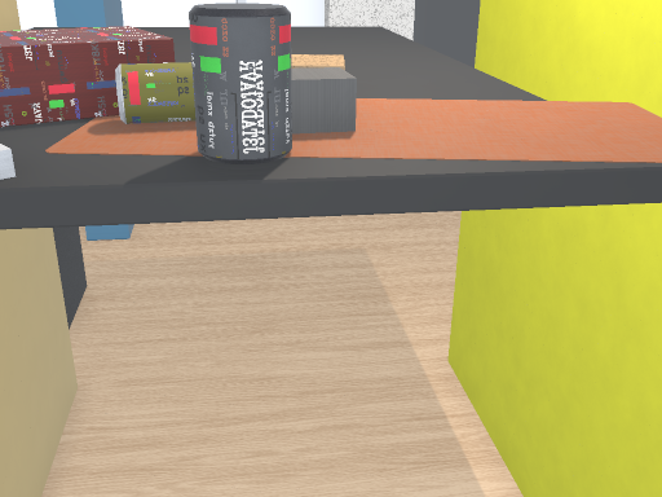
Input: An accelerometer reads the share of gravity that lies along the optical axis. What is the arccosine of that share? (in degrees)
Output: 67
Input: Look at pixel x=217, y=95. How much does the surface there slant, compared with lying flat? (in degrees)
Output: 90
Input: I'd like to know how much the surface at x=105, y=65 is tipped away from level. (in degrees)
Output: 90
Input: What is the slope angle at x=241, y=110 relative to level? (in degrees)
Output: 90
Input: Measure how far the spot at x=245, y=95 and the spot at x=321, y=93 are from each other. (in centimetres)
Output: 12
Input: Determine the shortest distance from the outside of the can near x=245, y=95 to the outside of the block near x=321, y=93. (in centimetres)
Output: 3
